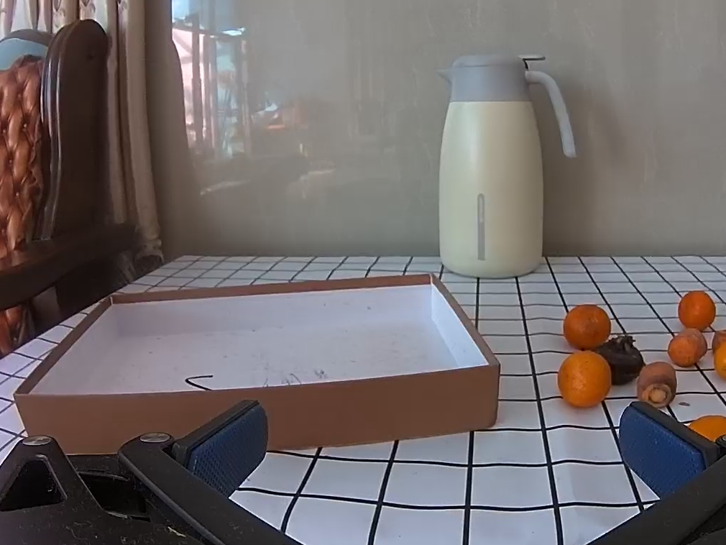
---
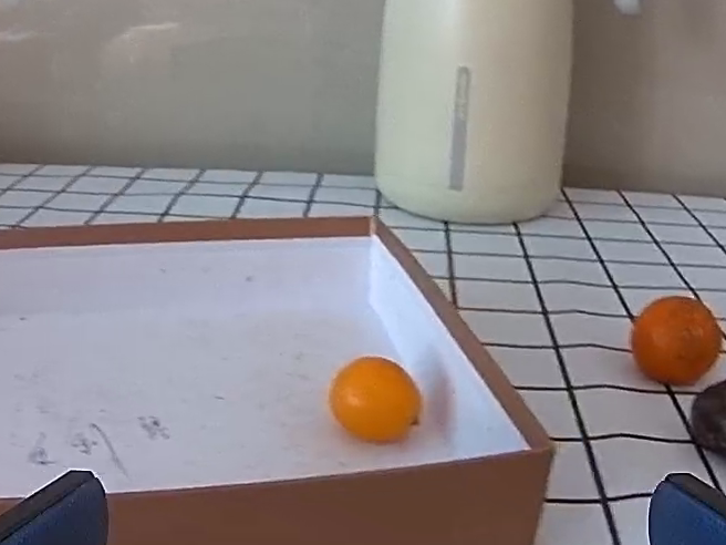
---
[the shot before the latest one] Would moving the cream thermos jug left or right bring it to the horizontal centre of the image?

left

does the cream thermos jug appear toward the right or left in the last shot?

right

